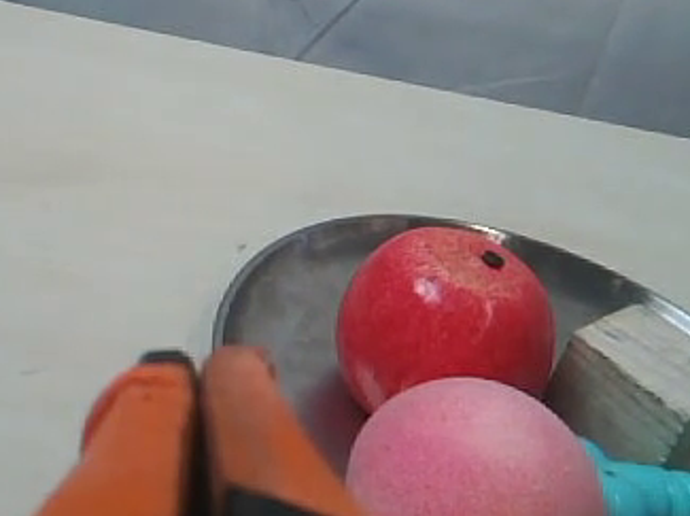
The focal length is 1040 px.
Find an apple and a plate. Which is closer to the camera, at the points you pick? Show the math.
Apple: at (442, 300), depth ≈ 37.2 cm
Plate: at (283, 298), depth ≈ 45.2 cm
Comparison: 37.2 < 45.2
Closer: apple
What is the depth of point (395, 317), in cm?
37.9
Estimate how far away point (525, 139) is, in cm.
67.1
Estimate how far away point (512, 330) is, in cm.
36.9
